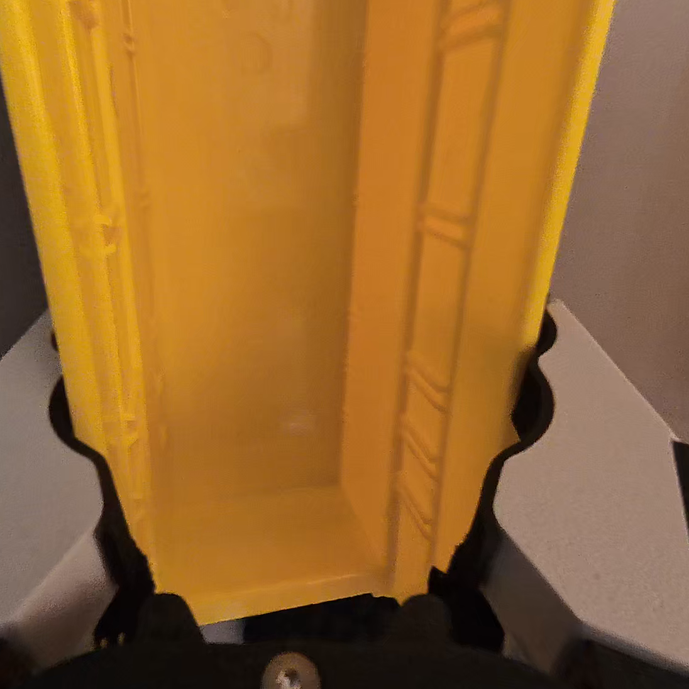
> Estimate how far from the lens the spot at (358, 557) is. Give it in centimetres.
around 19.3 cm
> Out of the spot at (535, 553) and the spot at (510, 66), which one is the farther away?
the spot at (510, 66)
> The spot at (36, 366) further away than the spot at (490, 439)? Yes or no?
no
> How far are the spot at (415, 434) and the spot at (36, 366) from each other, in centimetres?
around 10.6 cm
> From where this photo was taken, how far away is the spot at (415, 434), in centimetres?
around 15.8 cm
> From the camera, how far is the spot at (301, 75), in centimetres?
around 16.3 cm
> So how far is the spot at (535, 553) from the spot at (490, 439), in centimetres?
around 5.8 cm
